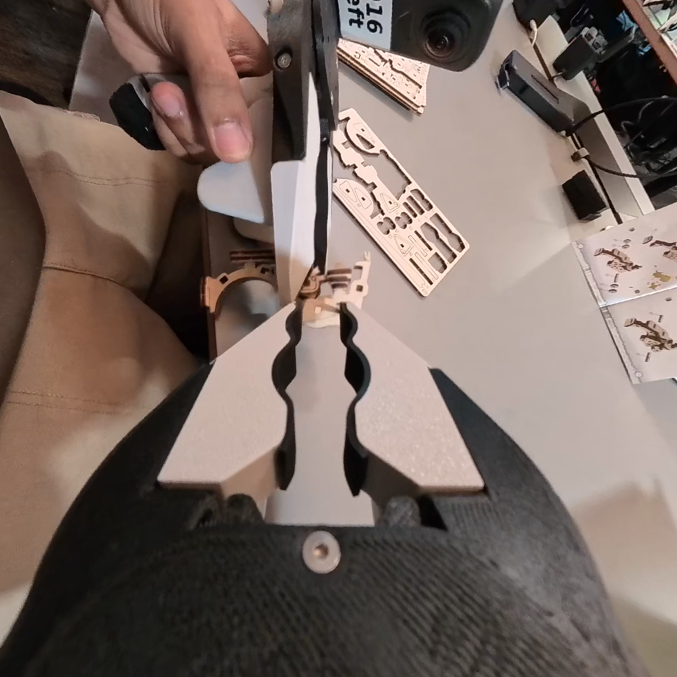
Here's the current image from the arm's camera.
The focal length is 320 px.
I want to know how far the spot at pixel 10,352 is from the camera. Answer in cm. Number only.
15.5
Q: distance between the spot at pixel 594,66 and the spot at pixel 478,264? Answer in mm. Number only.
2226
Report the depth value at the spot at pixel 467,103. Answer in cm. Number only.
39.7
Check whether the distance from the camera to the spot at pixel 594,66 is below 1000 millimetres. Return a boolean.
False
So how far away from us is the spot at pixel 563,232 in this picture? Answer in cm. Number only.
40.3
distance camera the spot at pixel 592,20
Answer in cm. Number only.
163.0
